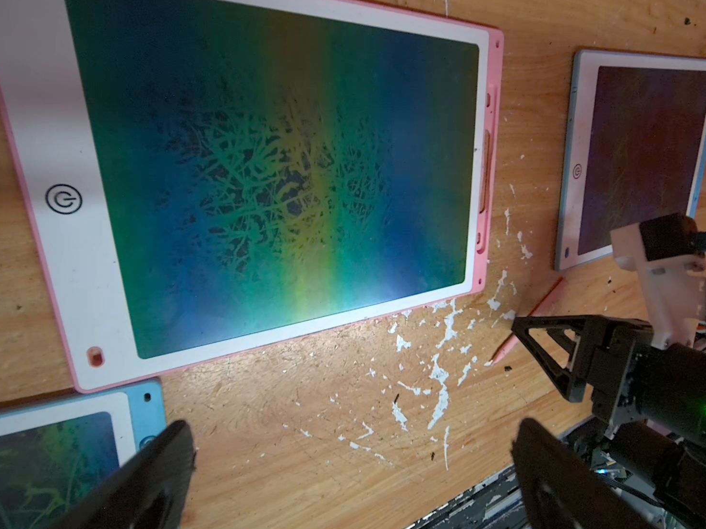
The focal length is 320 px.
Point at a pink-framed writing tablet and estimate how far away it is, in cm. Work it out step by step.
Pixel: (267, 164)
Opposite edges: (22, 185), (487, 63)
Span in the image = √((487 − 22)² + (185 − 63)²) = 481 px
Actual span ≈ 27.8 cm
Depth = focal length × actual span / span in the image = 320 × 27.8 / 481 = 18.5 cm
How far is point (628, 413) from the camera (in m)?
0.243
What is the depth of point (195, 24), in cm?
15.5
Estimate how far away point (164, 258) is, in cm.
17.0
